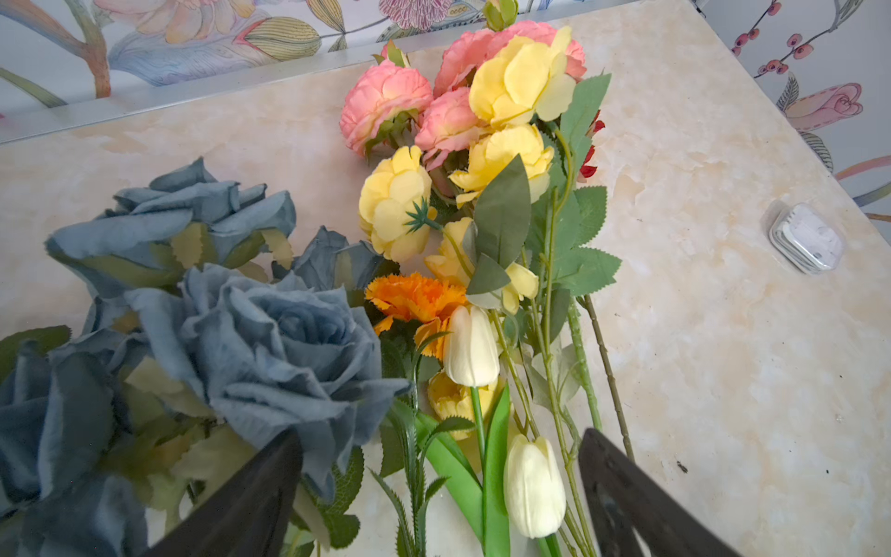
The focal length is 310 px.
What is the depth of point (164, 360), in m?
0.09
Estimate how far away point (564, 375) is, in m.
0.20
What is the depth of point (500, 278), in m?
0.15
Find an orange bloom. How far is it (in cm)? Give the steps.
Location: (416, 296)
Edge pixels: (365, 295), (449, 318)
Apparent span = √((449 - 365)² + (318 - 295)²) = 87 px
Real span ≈ 4.8 cm
Distance from the camera = focal length × real span / apparent span = 310 × 4.8 / 87 = 17.1 cm
